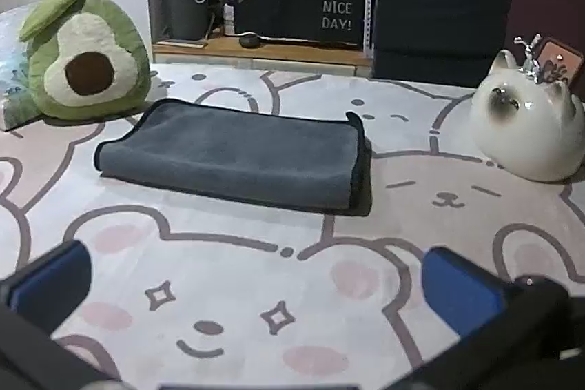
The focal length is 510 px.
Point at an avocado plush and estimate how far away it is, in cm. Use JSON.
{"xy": [87, 56], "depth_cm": 67.3}
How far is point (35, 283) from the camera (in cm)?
10.1
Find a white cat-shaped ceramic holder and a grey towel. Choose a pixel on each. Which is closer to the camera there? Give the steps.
White cat-shaped ceramic holder: pixel (524, 124), depth ≈ 53.4 cm
Grey towel: pixel (237, 155), depth ≈ 59.1 cm
Depths: 53.4 < 59.1
Closer to the camera: white cat-shaped ceramic holder
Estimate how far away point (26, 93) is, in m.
0.673
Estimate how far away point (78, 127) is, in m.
0.681
